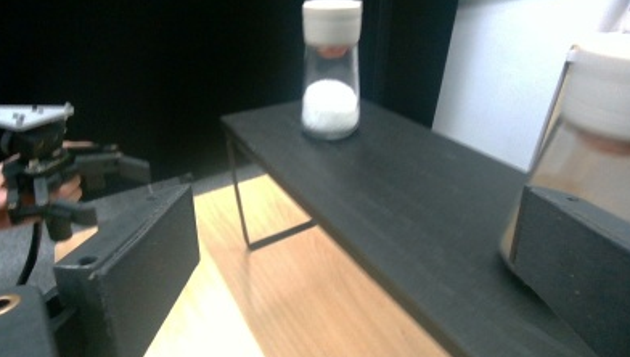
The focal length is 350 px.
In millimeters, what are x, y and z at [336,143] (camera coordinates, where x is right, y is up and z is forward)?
(25, 39, 398)

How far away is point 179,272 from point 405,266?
17.7 cm

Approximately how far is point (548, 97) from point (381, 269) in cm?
159.3

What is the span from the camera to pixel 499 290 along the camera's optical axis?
21.3 centimetres

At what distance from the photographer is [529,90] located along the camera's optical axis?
150.8 cm

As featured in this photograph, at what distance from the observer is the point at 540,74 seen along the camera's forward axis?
1.46 metres

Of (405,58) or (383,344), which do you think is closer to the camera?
(383,344)

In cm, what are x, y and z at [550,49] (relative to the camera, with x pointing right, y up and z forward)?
(97.1, 53.4, 140.2)

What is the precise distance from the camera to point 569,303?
0.08 metres

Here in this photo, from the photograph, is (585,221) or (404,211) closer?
(585,221)

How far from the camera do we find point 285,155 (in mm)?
377

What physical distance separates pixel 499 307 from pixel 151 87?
126.3 centimetres

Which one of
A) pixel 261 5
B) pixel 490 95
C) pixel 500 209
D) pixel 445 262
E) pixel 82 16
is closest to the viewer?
pixel 445 262

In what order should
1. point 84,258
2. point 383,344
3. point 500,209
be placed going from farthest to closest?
point 383,344 → point 500,209 → point 84,258

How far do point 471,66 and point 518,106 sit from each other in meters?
0.32

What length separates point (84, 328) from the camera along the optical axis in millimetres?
63

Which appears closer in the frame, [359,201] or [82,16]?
[359,201]

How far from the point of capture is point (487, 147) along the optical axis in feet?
5.78

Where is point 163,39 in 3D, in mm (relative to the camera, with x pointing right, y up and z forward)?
(-506, 464, 1166)

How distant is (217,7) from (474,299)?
1.28 meters

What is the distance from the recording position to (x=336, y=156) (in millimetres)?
370

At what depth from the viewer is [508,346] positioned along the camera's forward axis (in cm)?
18.0
